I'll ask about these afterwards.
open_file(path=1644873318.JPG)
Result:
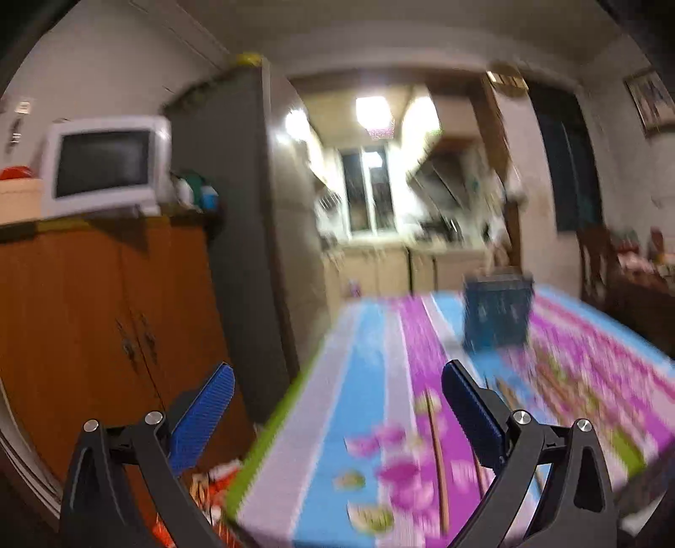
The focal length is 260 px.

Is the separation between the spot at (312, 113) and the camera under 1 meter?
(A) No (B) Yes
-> A
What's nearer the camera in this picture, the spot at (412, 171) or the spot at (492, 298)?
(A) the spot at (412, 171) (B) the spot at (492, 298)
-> B
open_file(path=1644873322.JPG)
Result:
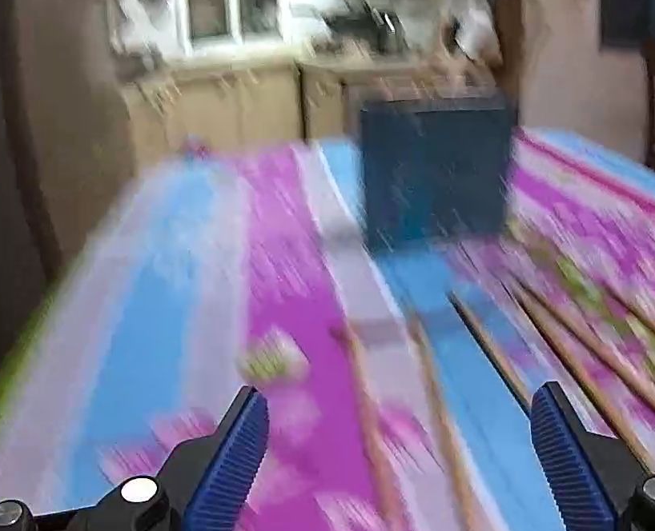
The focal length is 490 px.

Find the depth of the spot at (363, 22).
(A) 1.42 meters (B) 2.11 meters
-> B
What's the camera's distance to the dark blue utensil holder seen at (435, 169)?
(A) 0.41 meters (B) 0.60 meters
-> A
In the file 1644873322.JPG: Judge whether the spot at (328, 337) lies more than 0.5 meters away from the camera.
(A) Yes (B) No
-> B
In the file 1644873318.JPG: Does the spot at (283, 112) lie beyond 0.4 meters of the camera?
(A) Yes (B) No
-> A
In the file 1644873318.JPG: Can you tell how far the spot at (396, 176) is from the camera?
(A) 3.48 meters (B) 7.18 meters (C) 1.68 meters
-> A
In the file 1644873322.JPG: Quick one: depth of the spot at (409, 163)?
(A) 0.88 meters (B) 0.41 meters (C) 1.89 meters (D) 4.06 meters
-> B
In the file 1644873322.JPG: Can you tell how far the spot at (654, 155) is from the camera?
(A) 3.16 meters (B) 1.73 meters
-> B
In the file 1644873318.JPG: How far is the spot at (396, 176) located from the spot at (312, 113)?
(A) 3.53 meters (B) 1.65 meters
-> B
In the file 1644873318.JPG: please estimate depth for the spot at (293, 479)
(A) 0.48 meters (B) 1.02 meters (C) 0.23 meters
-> C
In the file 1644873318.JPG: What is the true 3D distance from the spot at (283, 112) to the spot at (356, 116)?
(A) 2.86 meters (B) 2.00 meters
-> B
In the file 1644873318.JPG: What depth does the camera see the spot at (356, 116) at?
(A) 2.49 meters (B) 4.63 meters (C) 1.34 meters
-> A
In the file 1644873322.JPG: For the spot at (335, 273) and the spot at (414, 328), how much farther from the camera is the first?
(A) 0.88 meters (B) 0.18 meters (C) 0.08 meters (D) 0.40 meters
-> C
